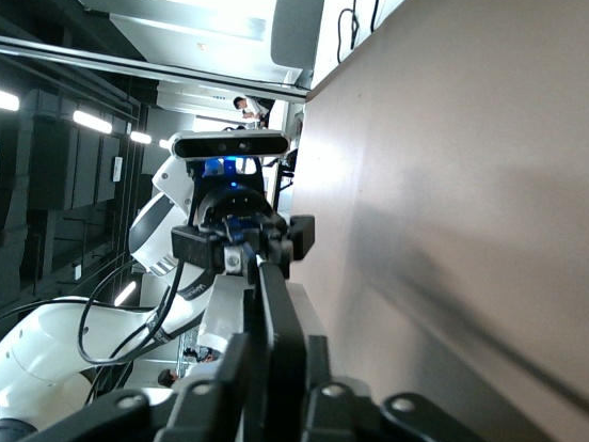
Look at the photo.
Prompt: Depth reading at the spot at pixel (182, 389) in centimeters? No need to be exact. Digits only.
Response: 13

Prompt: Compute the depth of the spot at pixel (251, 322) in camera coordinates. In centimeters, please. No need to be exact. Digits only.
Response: 21

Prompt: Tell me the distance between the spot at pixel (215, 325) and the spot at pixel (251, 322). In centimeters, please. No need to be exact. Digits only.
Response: 3

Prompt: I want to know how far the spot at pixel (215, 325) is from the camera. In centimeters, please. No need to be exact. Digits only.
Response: 23

